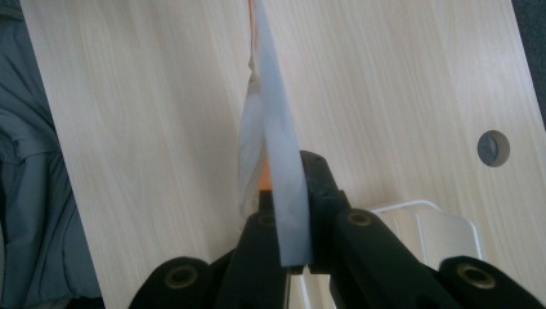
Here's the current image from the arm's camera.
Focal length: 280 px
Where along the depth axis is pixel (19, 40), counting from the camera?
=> 35.5 centimetres
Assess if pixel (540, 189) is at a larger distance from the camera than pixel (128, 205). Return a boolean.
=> true
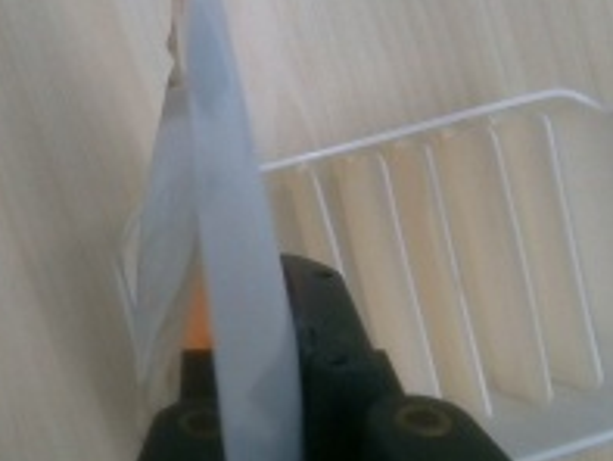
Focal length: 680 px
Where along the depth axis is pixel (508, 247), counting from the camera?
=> 31.0 centimetres
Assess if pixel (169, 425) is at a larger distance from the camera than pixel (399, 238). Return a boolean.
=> false
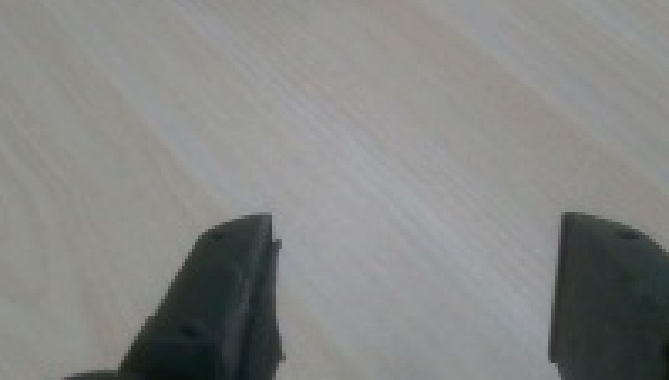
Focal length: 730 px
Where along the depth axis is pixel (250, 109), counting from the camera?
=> 19.8 centimetres
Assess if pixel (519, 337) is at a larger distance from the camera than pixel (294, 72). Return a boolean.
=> false
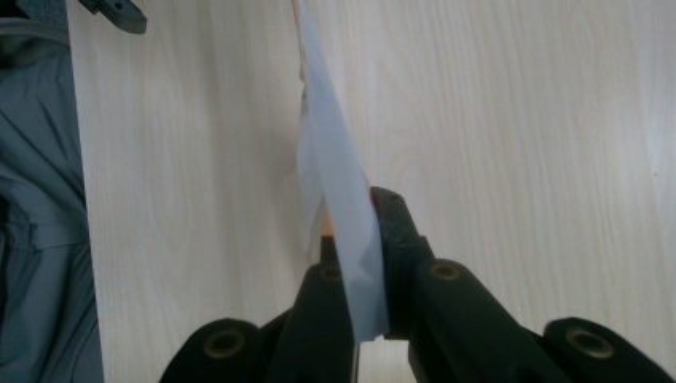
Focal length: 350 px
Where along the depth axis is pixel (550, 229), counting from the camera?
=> 30.0 centimetres
